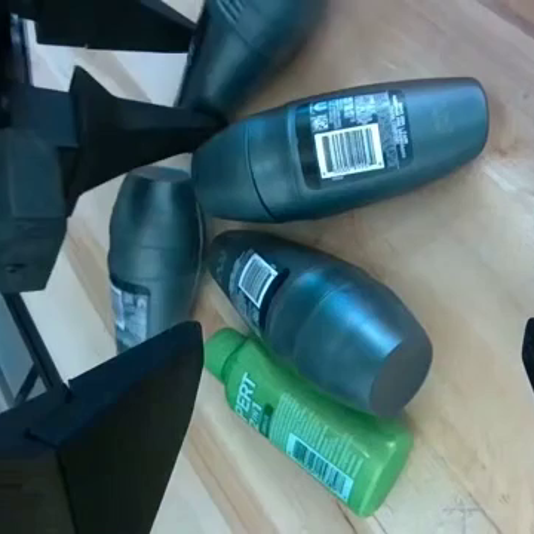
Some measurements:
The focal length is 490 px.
Input: sideways offset the green bottle near x=309, y=430 vs gripper
Reply in plain English.
Output: Roughly 0.7in left.
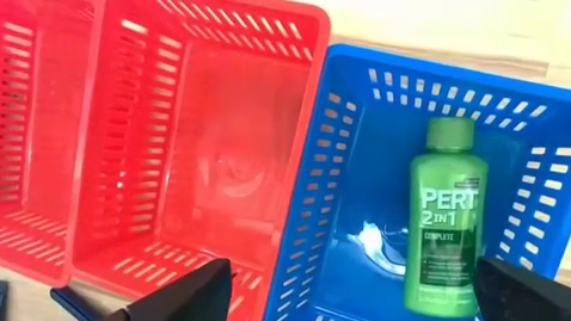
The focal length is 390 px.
Input: sideways offset the green bottle vs gripper
Reply in plain English.
Output: Roughly 1.9in right.
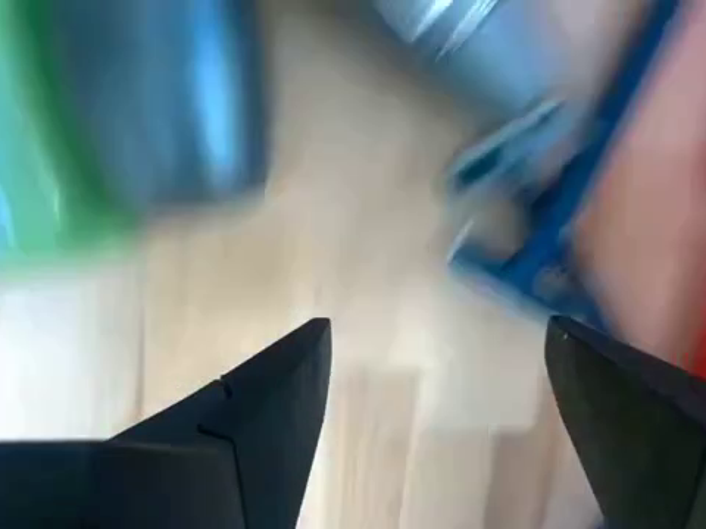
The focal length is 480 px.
Input: sideways offset the blue razor near x=568, y=191 vs gripper
Reply in plain English.
Output: Roughly 1.6in right.
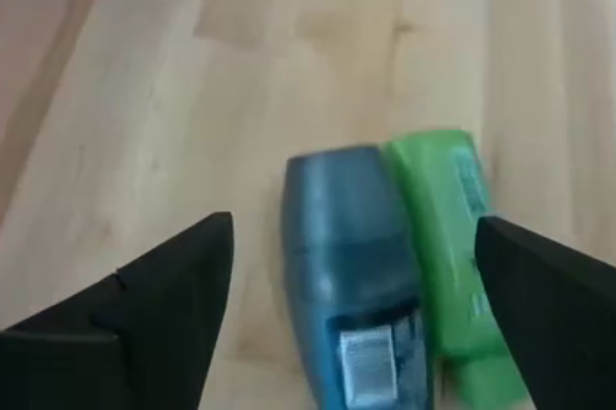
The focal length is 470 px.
Input: sideways offset the green bottle near x=448, y=257 vs gripper
Reply in plain English.
Output: Roughly 1.6in right.
